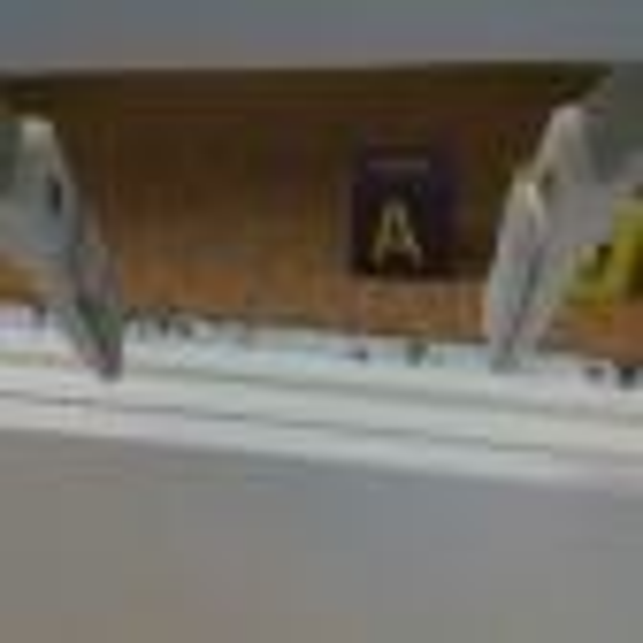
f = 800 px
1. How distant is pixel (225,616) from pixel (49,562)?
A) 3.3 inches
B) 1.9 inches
B)
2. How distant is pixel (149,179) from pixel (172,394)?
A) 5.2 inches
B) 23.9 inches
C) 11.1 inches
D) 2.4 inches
A)
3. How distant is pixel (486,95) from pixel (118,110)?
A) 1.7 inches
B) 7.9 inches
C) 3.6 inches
B)
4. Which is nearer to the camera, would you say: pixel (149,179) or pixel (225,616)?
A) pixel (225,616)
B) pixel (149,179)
A)
